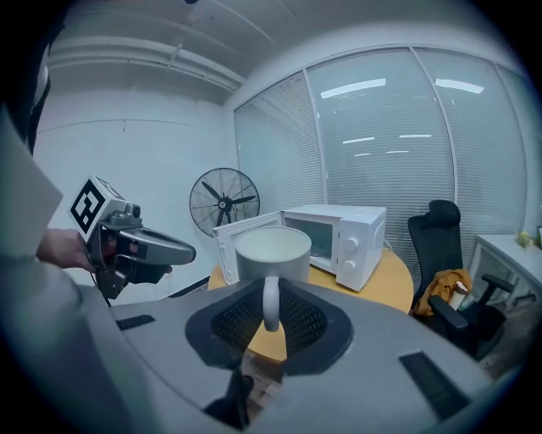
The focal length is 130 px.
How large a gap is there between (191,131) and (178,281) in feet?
6.199

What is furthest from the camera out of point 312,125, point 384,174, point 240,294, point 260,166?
point 260,166

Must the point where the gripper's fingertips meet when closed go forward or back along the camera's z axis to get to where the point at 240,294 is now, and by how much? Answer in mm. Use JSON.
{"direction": "back", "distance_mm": 28}

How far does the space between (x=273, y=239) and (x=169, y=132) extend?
186.5cm

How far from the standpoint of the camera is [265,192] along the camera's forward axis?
58.68 inches

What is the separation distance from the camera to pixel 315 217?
19.61 inches

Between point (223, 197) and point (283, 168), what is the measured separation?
27.07 inches

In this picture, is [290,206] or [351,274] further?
[290,206]

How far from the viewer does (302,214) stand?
55.5 centimetres

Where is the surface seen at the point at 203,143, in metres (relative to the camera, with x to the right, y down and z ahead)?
(-0.905, -0.965, 1.453)

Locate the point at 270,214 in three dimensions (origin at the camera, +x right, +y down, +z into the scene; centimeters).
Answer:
(-0.6, -1.0, 61.7)

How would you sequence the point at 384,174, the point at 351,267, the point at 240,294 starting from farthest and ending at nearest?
the point at 384,174 > the point at 351,267 > the point at 240,294

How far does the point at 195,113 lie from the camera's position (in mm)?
1302

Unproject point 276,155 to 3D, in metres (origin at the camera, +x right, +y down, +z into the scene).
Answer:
(0.050, -0.648, 1.290)

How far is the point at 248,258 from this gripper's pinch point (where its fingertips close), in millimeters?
21

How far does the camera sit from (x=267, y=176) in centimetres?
142.7

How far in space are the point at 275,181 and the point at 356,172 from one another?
31.24 inches

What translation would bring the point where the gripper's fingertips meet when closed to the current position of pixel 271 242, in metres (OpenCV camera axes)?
(0.007, -0.026, 0.020)

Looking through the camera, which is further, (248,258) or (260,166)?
(260,166)

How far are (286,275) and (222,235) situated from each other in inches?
15.43

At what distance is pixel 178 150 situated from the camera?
1227 millimetres

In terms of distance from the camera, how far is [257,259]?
109 mm

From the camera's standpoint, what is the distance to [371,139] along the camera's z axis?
0.737 m

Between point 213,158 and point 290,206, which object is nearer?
point 290,206

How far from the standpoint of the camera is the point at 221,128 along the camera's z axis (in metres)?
1.618

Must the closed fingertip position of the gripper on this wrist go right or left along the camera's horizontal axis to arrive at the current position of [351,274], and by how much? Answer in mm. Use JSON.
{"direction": "right", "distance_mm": 269}

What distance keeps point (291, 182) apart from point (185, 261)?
120.7 centimetres
